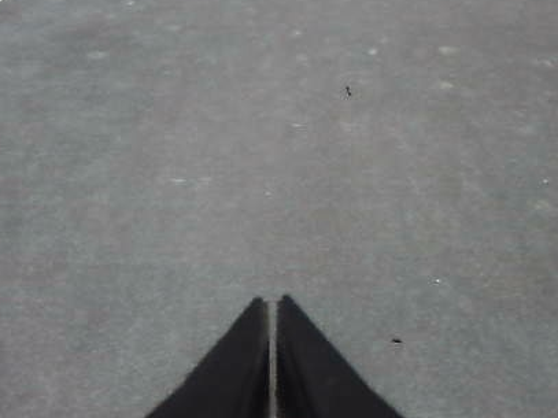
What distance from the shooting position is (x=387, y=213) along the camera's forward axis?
13.65 inches

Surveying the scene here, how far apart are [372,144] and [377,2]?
0.966 feet

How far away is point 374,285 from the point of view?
301 millimetres

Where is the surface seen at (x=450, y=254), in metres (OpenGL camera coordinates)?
(0.087, -0.023, -0.321)

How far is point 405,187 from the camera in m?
0.37

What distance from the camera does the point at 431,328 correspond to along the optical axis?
280 mm

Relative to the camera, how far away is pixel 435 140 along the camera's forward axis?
0.41 meters

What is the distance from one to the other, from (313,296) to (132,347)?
0.276 feet

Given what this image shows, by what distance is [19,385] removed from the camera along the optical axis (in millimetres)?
253

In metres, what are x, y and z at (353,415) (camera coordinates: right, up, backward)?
(0.009, -0.026, -0.081)

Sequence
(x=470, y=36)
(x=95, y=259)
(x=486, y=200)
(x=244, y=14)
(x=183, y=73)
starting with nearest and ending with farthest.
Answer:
(x=95, y=259), (x=486, y=200), (x=183, y=73), (x=470, y=36), (x=244, y=14)

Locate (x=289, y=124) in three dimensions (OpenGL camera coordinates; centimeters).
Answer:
(0.8, 5.9, -42.7)

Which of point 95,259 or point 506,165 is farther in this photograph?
point 506,165

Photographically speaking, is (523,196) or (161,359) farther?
(523,196)

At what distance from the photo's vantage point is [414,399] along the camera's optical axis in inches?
9.86

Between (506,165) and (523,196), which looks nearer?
(523,196)

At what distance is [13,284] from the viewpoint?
0.30 m

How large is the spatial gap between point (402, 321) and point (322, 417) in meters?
0.21

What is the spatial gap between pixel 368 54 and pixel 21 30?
1.037ft

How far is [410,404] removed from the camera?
249 mm

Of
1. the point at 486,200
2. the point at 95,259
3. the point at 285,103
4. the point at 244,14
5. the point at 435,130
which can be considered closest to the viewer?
the point at 95,259

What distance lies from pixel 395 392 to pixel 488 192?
0.16 m

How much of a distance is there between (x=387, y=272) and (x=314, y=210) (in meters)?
0.06
